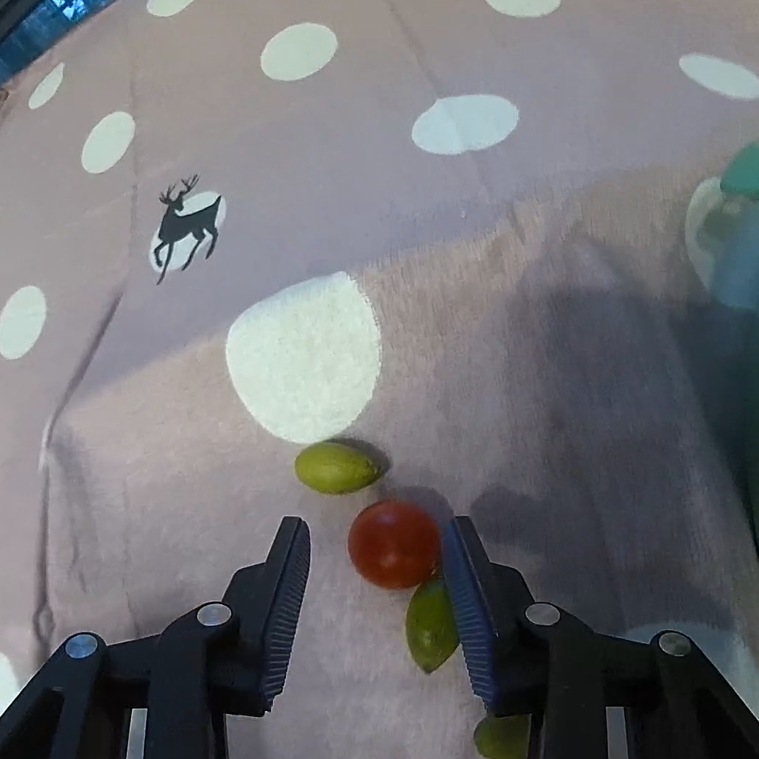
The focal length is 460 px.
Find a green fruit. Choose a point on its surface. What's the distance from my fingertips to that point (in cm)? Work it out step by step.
Where the fingertips would meet: pixel (377, 537), depth ≈ 12.9 cm
Green fruit: pixel (336, 467), depth ≈ 15.1 cm
Forward = object depth - fingertip depth = 15.1 - 12.9 = 2.2 cm
Right of the fingertips ≈ -1.4 cm
Down from the fingertips ≈ -1.8 cm
Distance = √(forward² + right² + down²) = √(2.2² + (-1.4)² + (-1.8)²) = 3.2 cm
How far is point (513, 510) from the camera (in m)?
0.13
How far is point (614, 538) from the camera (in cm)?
10.3
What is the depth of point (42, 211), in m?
0.32
